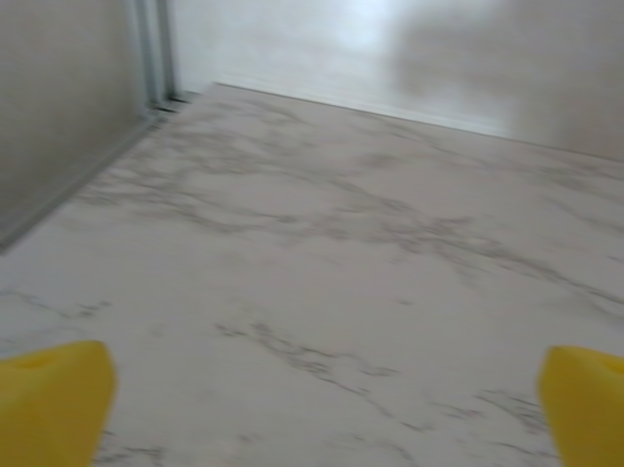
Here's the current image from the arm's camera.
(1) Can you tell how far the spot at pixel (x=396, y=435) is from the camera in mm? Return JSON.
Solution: {"answer_mm": 192}
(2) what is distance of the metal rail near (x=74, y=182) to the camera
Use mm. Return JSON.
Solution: {"answer_mm": 348}
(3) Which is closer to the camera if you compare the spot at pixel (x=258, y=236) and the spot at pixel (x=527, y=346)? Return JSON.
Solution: {"answer": "spot at pixel (x=527, y=346)"}
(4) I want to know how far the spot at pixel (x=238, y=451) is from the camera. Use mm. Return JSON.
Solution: {"answer_mm": 180}
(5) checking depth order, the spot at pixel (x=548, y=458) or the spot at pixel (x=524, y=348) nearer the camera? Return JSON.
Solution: {"answer": "spot at pixel (x=548, y=458)"}
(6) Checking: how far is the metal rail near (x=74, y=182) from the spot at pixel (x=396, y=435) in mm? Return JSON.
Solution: {"answer_mm": 310}
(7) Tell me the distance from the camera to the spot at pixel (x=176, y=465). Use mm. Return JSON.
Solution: {"answer_mm": 174}
